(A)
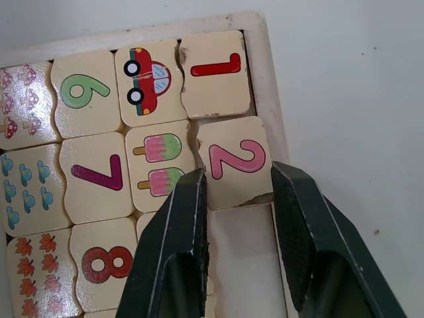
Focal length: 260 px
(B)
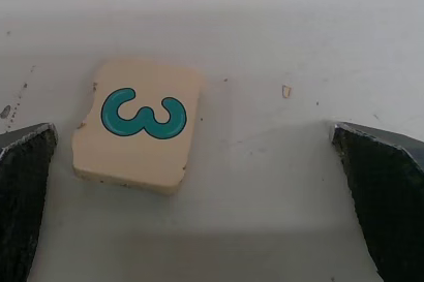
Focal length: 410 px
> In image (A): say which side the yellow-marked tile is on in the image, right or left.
Left
